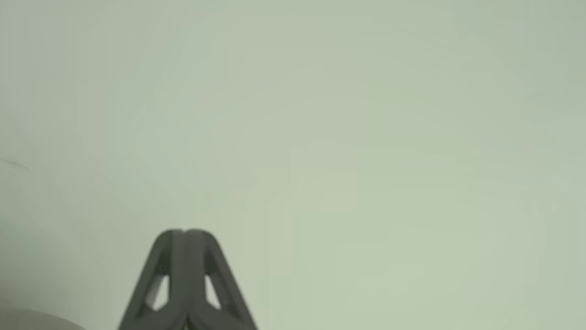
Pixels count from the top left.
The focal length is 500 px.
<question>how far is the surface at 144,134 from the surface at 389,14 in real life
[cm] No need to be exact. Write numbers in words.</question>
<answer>twenty-five centimetres</answer>
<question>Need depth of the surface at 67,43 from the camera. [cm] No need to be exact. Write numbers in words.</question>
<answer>forty-five centimetres</answer>
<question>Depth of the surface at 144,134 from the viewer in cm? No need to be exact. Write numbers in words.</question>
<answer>fifty centimetres</answer>
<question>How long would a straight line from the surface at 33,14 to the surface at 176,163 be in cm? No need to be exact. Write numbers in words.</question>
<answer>twenty centimetres</answer>
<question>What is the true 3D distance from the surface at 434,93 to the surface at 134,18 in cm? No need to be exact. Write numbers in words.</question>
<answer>twenty-nine centimetres</answer>
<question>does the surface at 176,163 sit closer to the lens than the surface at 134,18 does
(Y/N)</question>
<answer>N</answer>
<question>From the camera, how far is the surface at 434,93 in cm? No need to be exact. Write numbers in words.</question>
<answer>fifty centimetres</answer>
